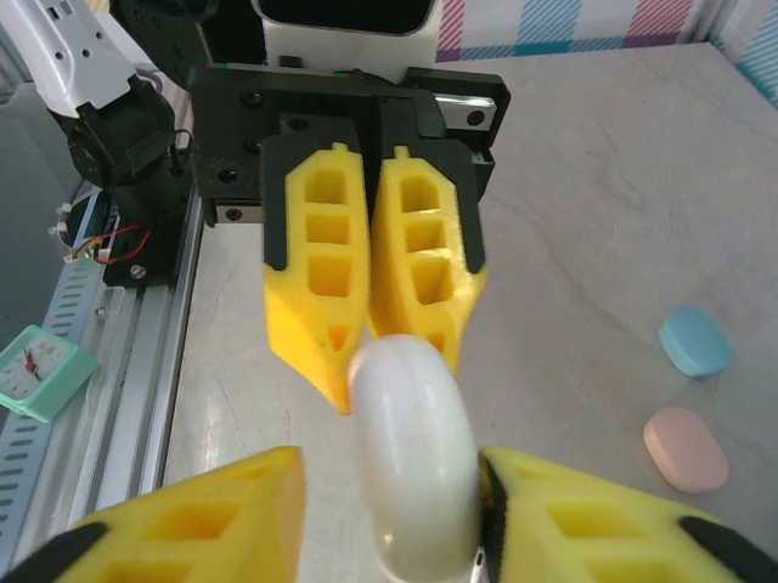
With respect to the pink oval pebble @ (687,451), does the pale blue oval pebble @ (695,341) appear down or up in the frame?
up
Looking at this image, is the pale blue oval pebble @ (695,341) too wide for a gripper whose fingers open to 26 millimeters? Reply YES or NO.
YES
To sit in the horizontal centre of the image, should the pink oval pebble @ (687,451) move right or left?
left
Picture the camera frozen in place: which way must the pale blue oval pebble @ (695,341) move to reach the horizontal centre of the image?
left
